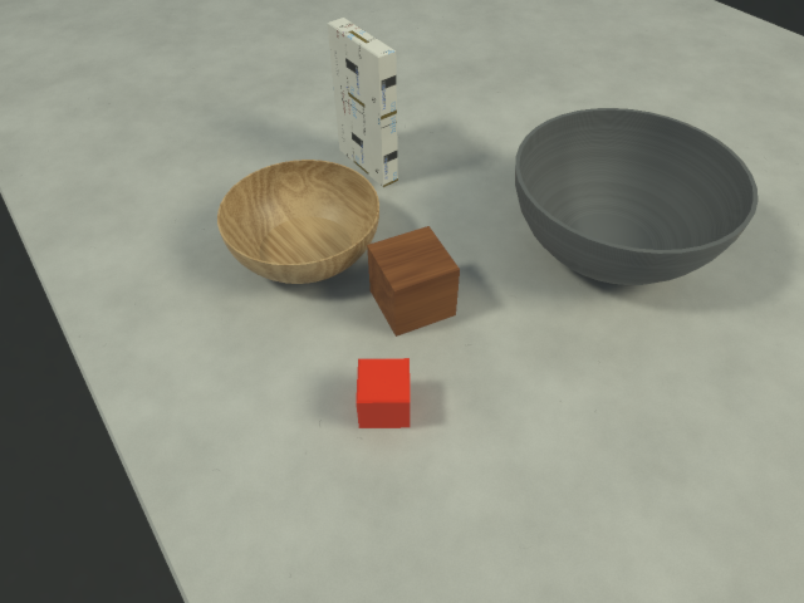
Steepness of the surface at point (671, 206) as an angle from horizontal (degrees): 46
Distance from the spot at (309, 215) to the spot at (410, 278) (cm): 14
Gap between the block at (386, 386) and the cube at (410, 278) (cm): 4
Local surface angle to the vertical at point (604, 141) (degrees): 19
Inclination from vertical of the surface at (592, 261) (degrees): 18
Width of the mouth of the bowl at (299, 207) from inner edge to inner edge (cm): 11
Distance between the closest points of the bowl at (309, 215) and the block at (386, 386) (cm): 8
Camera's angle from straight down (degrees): 41
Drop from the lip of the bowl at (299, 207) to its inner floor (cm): 4
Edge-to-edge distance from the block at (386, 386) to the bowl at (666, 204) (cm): 13
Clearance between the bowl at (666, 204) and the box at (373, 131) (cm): 10
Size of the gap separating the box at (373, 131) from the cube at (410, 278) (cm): 11
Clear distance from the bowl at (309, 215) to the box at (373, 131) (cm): 4
